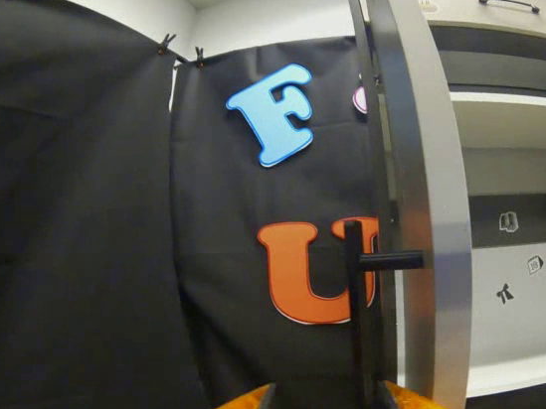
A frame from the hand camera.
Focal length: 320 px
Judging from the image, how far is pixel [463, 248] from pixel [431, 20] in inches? approx. 15.9 inches
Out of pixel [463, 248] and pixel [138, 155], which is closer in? pixel [463, 248]
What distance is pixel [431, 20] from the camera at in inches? approx. 13.1 inches
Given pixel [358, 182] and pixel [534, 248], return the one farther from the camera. pixel [358, 182]
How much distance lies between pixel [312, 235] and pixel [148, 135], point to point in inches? approx. 22.9 inches
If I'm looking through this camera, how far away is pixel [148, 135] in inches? approx. 34.6 inches
